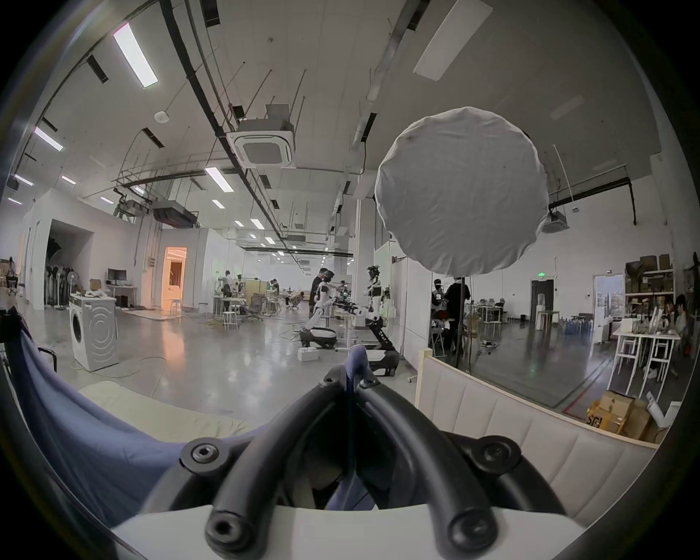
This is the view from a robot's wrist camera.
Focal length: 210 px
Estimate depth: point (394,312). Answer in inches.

148.2 in

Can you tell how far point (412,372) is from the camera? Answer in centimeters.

266.3 cm

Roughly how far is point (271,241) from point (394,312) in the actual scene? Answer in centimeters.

551.8 cm

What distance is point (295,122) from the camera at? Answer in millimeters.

4005 mm

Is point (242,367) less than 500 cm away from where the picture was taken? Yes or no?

yes

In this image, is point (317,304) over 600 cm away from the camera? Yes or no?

no

